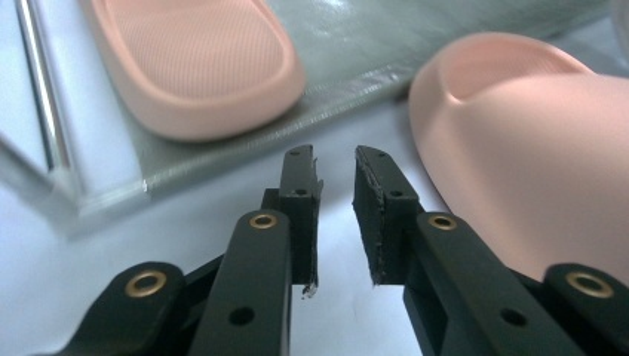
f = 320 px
<question>Figure out whether the thin rack post at (40,89) or the spot at (390,48) is nearer the camera. Answer in a sentence.</question>
<answer>The thin rack post at (40,89) is closer.</answer>
<question>How far from the spot at (390,48) is the thin rack post at (40,89)? Tell me briefly.</question>
<answer>Around 0.201m, point to point.</answer>
<question>What's the z-distance of the spot at (344,43) from the camera? Tell me briefly.</question>
<answer>Maybe 0.209m.</answer>
<question>What's the z-distance of the spot at (211,126) from the camera? Tell me briefly.</question>
<answer>About 0.139m from the camera.</answer>
<question>Is the spot at (525,150) less than 0.3m from the camera?</question>
<answer>yep</answer>
<question>Please tell me the depth of the spot at (162,260) as seen from the camera. Tell me briefly.</question>
<answer>Maybe 0.127m.</answer>
<question>distance from camera to the spot at (104,49)? Answer in a sentence.</question>
<answer>I'd estimate 0.154m.</answer>
